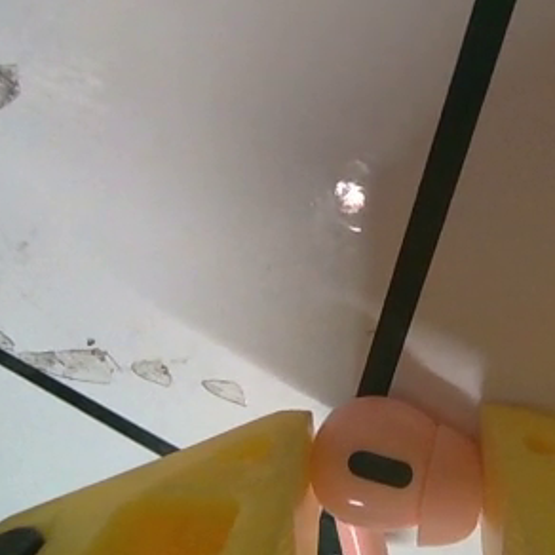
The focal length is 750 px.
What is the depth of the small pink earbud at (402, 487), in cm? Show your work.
Physical size: about 1.9 cm
Opposite edges: (366, 397), (425, 543)
Size in the image = sqrt((425 - 366)^2 + (543 - 397)^2) = 157 px
Distance from the camera = focal length * physical size / size in the image = 750 * 1.9 / 157 = 9.1 cm
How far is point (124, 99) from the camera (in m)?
0.10
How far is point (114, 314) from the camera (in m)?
0.11
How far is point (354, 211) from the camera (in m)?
0.09
